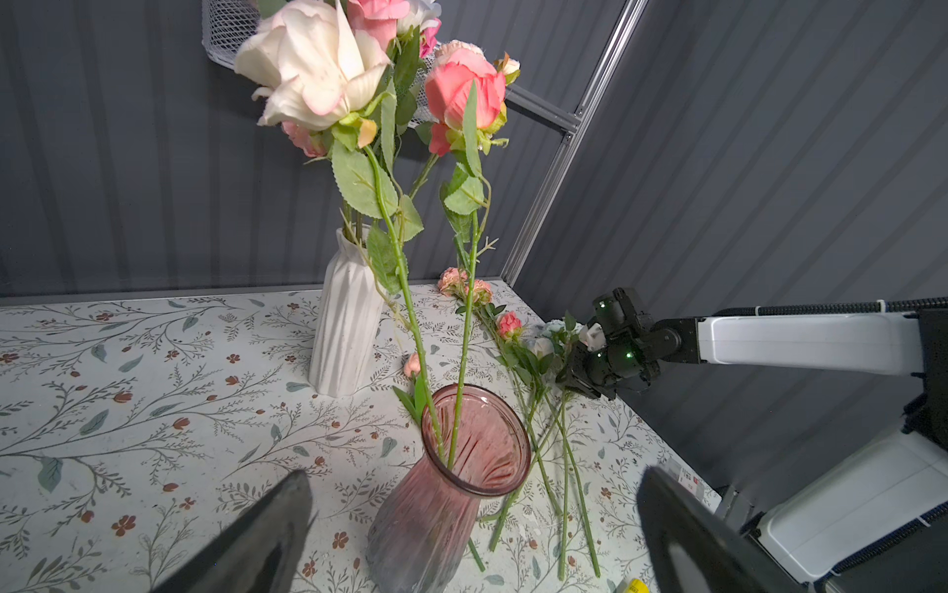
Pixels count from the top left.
(1) Which border of the image, right or left, is nearer to the cream rose at [314, 64]?
Solution: left
(2) Is the white vase in the direction the gripper goes when it moves left in the camera image?
Solution: yes
(3) If someone denied that the white vase is nearer the camera than the cream rose at [314, 64], would they be right or wrong?
Solution: right
